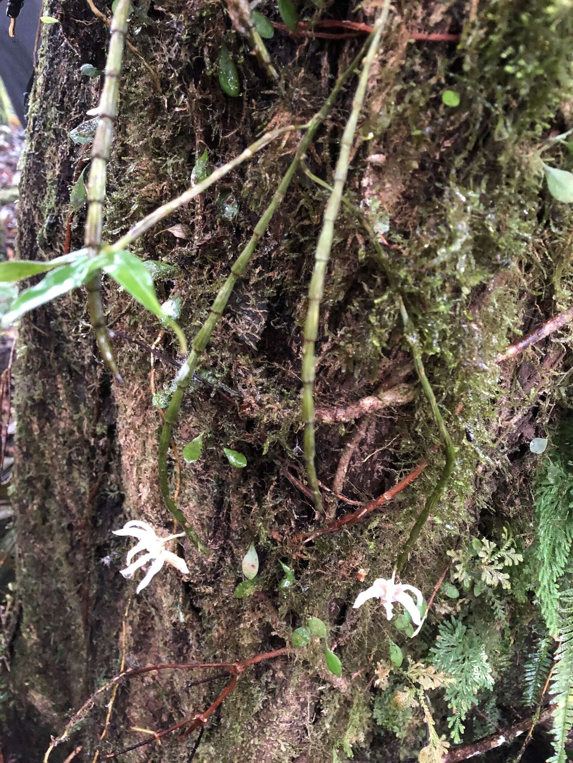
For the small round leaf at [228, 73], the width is 11 millimetres.
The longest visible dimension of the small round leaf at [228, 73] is 30 millimetres.
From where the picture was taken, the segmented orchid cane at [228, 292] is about 290 millimetres away.
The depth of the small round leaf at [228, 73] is 290 millimetres.
